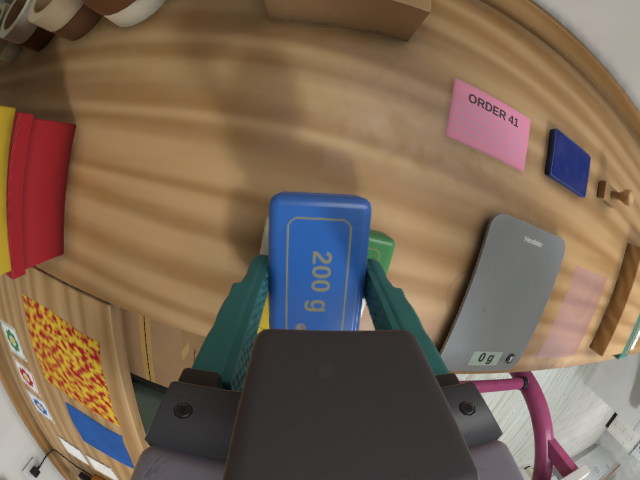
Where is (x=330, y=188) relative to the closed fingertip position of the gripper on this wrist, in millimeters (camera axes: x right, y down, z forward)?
(13, -71, 104)

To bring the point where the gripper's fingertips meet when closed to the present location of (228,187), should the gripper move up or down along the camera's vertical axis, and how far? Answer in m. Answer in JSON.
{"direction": "up", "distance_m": 0.073}

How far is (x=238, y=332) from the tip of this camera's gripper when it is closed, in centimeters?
8.2

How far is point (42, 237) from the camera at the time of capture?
0.734ft

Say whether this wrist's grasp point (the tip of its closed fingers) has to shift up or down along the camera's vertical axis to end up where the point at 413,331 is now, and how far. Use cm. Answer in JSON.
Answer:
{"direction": "down", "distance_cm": 1.7}

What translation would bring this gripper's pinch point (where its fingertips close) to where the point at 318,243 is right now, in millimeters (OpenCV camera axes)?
(2, -16, -28)

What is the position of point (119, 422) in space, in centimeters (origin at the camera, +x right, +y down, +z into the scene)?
(-40.8, 37.1, 35.0)

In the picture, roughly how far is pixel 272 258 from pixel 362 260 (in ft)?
0.16

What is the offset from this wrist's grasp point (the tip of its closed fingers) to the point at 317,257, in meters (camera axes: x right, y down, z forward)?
(0.001, -0.009, -0.026)

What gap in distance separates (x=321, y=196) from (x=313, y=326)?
0.242ft

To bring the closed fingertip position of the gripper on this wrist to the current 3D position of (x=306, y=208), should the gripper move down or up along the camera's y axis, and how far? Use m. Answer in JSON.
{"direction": "up", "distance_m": 0.034}

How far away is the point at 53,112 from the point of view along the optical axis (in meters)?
0.23

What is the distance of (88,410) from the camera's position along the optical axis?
34.7cm

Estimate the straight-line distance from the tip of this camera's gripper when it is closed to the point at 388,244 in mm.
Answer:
69

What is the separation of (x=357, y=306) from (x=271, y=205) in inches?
2.90

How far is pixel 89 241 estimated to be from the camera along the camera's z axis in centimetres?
27.3

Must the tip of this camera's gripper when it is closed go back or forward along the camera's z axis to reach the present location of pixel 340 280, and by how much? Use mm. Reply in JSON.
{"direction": "back", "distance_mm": 23}

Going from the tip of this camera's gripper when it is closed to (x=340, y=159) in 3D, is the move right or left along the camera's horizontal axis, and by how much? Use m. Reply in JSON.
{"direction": "right", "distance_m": 0.023}

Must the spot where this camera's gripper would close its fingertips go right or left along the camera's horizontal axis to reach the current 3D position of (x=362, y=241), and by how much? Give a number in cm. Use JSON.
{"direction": "right", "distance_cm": 2.5}

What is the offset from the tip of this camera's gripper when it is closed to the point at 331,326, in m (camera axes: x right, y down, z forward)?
(0.009, 0.032, -0.016)
